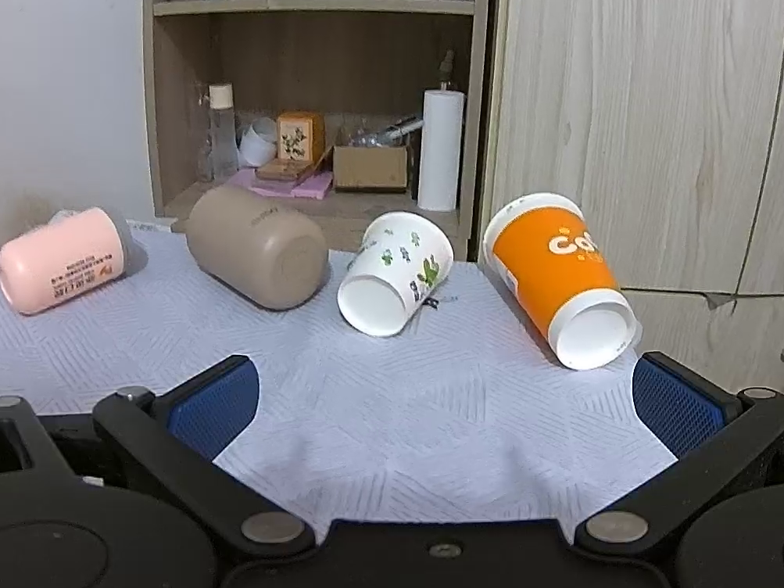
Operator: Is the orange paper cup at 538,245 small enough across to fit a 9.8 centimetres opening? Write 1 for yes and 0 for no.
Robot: 1
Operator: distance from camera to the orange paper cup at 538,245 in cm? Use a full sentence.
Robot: The distance between the lens and the orange paper cup at 538,245 is 42 centimetres.
